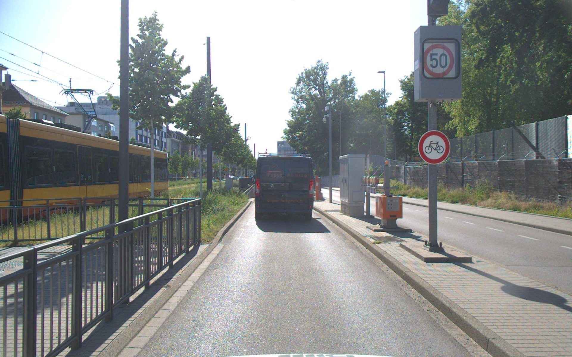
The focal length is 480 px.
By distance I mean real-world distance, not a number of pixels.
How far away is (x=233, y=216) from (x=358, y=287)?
9.86 metres

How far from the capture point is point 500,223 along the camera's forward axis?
627 inches

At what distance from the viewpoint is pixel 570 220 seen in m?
15.6

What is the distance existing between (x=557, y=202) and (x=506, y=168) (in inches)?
180

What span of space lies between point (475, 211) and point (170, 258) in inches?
629

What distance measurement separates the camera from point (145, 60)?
1303 centimetres

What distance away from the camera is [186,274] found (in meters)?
7.13

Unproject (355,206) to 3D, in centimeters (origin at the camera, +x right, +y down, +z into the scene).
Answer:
(235, 108, 1750)

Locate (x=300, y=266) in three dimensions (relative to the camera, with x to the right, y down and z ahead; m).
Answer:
(0.16, 1.44, 7.94)

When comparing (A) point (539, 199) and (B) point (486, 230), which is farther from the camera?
(A) point (539, 199)

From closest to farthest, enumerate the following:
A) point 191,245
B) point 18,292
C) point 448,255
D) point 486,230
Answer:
point 18,292, point 448,255, point 191,245, point 486,230

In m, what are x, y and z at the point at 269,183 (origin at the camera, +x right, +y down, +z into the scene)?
(-0.69, 0.26, 15.81)

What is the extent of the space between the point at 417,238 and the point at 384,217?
8.43 feet

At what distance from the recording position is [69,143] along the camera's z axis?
60.8 feet

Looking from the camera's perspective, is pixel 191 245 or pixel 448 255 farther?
pixel 191 245

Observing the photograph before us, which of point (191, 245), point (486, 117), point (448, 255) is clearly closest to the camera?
point (448, 255)

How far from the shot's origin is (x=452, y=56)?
8524mm

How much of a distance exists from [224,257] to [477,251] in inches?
204

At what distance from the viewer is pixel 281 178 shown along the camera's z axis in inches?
624

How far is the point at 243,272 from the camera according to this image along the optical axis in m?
7.53

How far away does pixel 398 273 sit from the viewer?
7460 mm

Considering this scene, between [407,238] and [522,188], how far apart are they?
14831 mm

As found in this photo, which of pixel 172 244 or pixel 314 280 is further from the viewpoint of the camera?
pixel 172 244
